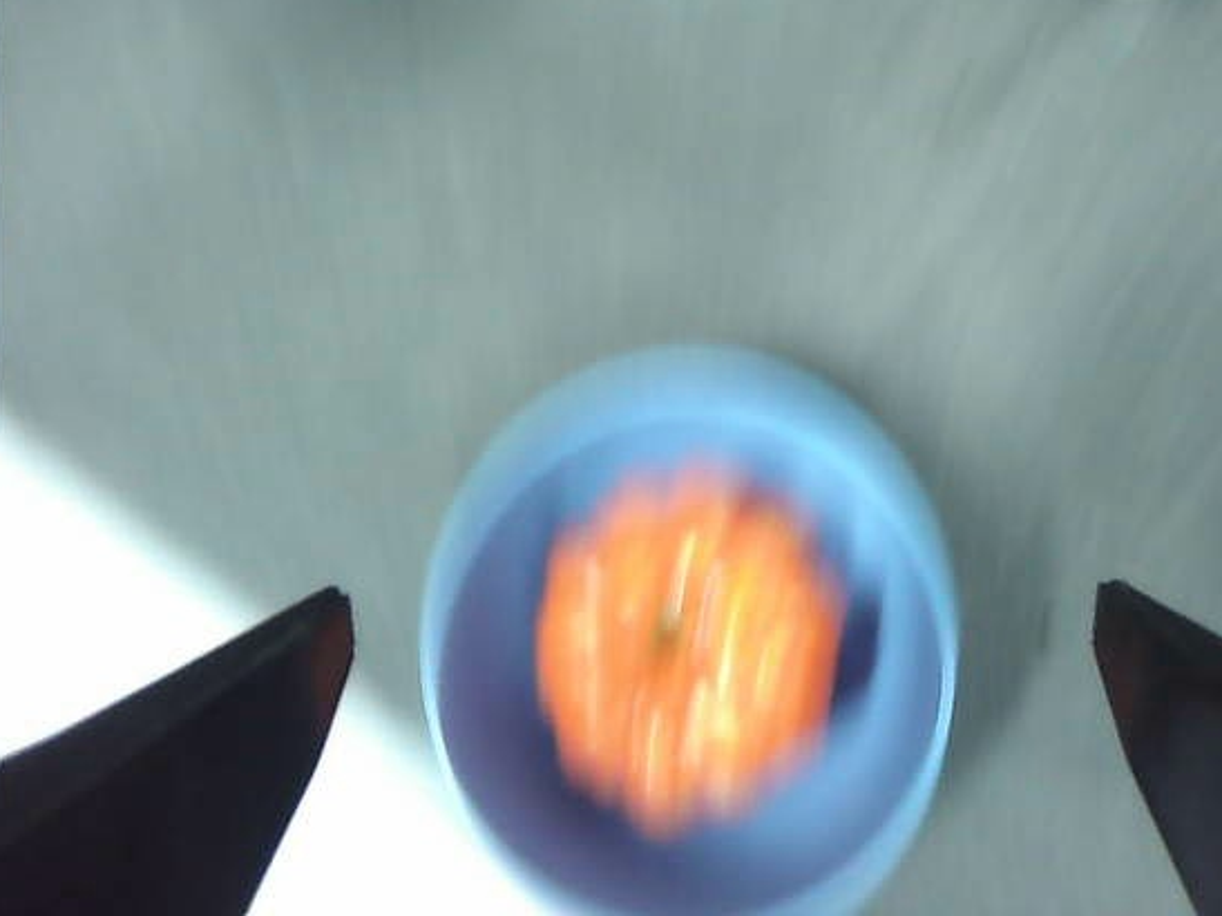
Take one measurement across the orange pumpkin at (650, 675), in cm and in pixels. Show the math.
Physical span ≈ 8.8 cm
Edges: (561, 758), (805, 532)
Span in the image = √((805 − 561)² + (758 − 532)²) = 333 px
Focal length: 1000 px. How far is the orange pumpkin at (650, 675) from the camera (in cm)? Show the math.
Distance from the camera = focal length × physical span ÷ span in the image = 1000 × 8.8 ÷ 333 = 26.4 cm
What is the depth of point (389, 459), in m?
0.331
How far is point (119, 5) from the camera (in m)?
0.379
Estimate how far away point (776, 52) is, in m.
0.343
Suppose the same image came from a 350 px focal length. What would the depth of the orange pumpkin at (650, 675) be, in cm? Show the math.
Distance from the camera = focal length × physical span ÷ span in the image = 350 × 8.8 ÷ 333 = 9.2 cm
